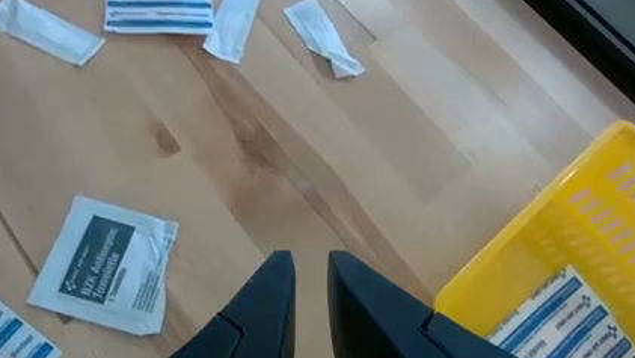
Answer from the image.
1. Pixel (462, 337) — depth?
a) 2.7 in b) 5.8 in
a
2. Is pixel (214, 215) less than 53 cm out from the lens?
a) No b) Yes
b
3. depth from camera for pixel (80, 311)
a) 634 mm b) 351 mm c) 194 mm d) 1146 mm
c
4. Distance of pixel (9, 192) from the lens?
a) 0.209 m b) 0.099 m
a
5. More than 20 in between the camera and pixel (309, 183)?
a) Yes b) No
b
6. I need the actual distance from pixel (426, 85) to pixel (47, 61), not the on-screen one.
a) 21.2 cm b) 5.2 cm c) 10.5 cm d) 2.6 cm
a
